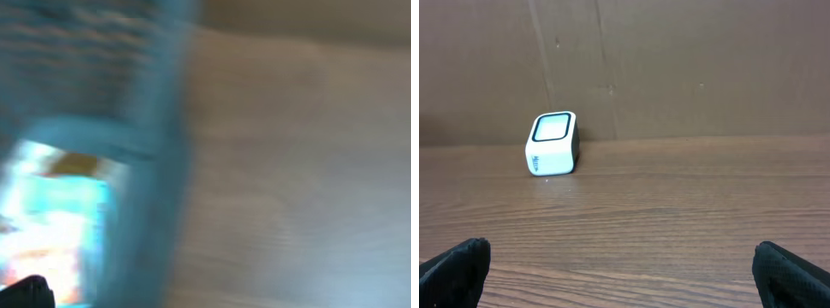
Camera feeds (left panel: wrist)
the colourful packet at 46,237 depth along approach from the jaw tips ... 11.0 inches
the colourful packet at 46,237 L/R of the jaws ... left
